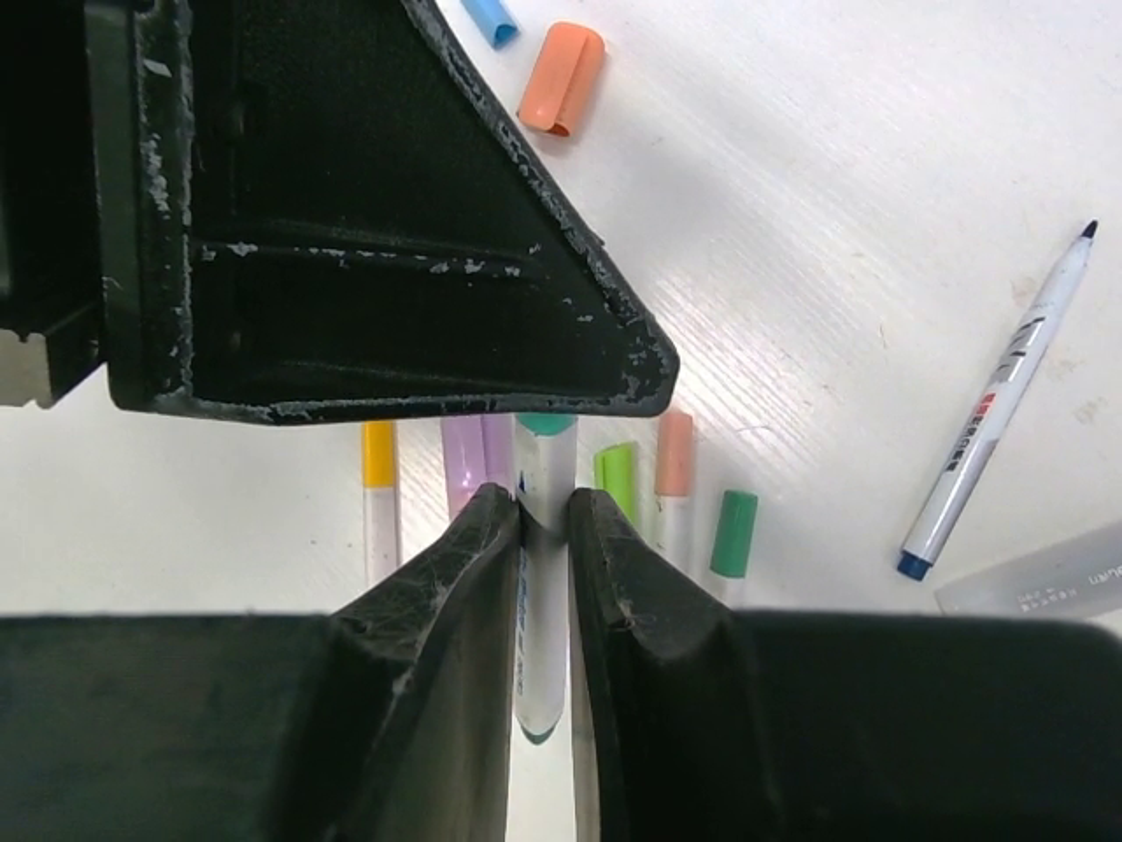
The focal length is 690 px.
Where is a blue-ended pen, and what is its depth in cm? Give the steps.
Location: (1019, 363)
Edge pixels: (906, 576), (1092, 221)
Span in pixels = sqrt((1092 - 906)^2 + (576 - 221)^2) = 401 px
True span ≈ 13.5 cm
Depth = focal length * true span / span in pixels = 690 * 13.5 / 401 = 23.2 cm
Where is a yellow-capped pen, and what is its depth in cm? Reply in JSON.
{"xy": [379, 442], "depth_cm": 27.9}
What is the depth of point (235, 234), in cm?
9.0
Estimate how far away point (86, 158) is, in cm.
8.2
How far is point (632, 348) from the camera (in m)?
0.117
